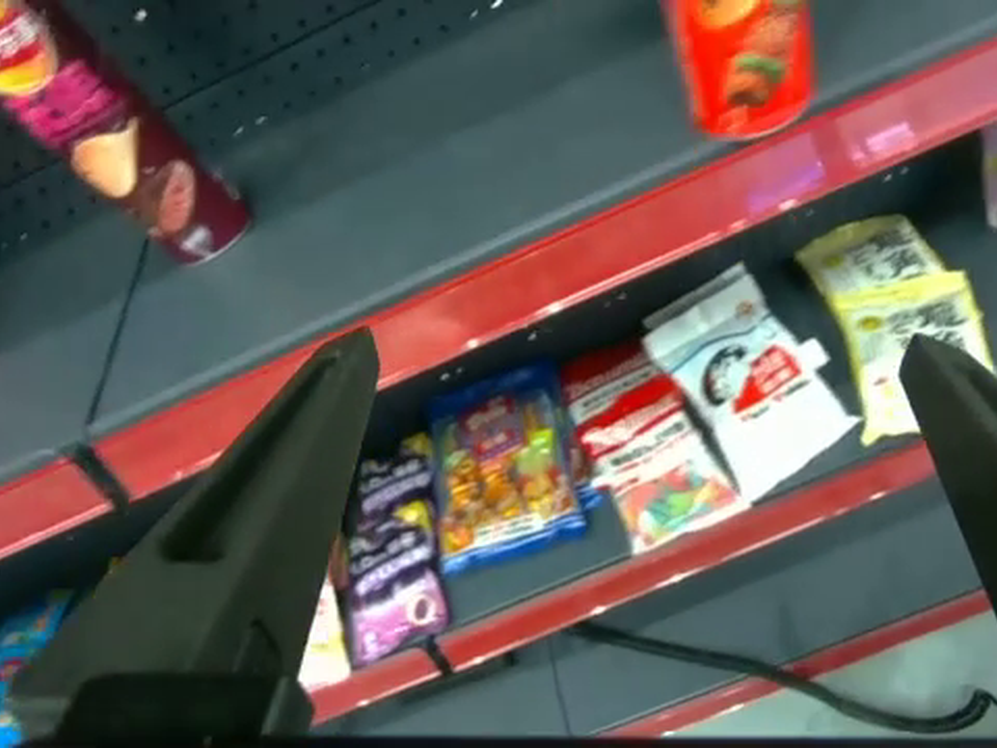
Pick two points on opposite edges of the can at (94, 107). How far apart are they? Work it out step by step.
Real span ≈ 5.9 cm
Edges: (53, 149), (124, 78)
Span in the image = √((124 − 53)² + (149 − 78)²) = 100 px
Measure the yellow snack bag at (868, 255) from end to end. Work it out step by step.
Real span ≈ 13.0 cm
Edges: (807, 272), (923, 240)
Span in the image = √((923 − 807)² + (272 − 240)²) = 120 px
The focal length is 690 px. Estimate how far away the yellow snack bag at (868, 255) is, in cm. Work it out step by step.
Depth = focal length × real span / span in the image = 690 × 13.0 / 120 = 74.8 cm
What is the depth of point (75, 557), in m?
0.917
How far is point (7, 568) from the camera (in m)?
0.915
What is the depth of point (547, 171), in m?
0.397
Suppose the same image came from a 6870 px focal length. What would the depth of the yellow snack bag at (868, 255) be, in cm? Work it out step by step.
Depth = focal length × real span / span in the image = 6870 × 13.0 / 120 = 744.2 cm
